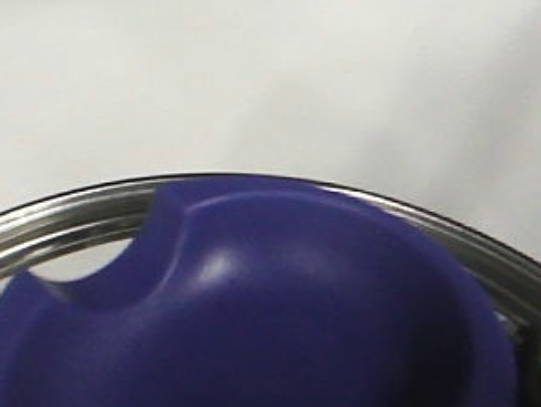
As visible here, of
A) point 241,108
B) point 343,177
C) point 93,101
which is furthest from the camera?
point 343,177

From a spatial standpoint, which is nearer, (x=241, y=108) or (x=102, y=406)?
(x=102, y=406)

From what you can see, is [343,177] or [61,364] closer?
[61,364]

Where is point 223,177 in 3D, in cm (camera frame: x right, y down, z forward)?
(-0.7, -0.4, 12.5)

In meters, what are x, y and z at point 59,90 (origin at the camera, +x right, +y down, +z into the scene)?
(-0.088, -0.047, 0.367)

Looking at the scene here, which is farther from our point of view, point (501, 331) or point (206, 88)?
point (206, 88)

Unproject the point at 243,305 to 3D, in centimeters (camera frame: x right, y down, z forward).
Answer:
(-0.4, 1.3, 11.9)

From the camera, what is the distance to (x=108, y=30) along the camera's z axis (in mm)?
358

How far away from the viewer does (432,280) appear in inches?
4.54

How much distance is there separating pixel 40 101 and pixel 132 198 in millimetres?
194

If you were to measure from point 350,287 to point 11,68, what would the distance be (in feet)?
0.88

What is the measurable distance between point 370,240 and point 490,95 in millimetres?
340

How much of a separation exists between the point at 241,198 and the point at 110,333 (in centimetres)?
2.5

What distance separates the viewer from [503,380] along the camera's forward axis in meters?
0.10

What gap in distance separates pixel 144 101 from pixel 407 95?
12.7 centimetres

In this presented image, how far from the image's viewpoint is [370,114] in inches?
16.77

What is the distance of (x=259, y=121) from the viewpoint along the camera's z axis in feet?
1.34

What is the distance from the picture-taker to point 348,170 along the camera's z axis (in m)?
0.44

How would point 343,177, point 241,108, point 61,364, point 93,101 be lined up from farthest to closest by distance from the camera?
1. point 343,177
2. point 241,108
3. point 93,101
4. point 61,364

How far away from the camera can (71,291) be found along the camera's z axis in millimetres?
113

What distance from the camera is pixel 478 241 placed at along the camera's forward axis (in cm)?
20.6

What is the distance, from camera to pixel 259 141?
1.362 ft

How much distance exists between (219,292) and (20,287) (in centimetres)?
2.6
